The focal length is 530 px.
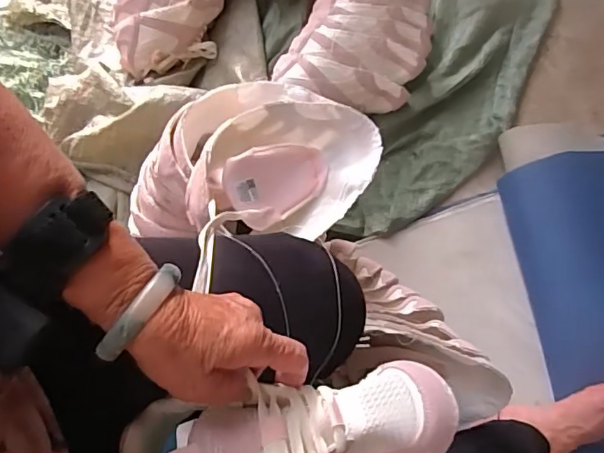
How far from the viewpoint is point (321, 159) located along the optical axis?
23.60 inches

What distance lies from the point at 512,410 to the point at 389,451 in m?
0.376

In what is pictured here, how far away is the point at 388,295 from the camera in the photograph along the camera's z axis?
2.165 ft

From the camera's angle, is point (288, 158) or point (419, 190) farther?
point (419, 190)

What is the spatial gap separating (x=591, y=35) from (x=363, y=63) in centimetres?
48.3

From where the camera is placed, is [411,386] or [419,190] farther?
[419,190]

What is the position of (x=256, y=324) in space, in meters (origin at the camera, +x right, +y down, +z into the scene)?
(-0.028, 0.060, 0.324)

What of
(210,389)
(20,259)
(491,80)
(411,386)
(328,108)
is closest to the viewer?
(20,259)

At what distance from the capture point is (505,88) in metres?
0.895

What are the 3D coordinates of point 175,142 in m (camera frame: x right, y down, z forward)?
(-0.145, -0.096, 0.606)

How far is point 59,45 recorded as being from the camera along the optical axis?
3.077ft

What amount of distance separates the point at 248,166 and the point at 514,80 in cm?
56.2

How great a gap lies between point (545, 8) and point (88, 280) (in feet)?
3.203

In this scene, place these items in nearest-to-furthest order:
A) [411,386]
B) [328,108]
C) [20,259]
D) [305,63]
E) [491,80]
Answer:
1. [20,259]
2. [411,386]
3. [328,108]
4. [305,63]
5. [491,80]

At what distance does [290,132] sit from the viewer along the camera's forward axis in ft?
1.903

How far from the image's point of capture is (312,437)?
331 millimetres

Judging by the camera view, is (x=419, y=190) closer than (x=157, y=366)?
No

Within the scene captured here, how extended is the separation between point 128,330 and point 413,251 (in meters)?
0.567

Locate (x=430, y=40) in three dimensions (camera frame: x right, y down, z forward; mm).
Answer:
(218, -315, 896)

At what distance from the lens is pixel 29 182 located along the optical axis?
0.275 m

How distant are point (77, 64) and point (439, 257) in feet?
2.218

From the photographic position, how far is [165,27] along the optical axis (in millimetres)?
840

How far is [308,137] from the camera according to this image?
0.594 meters
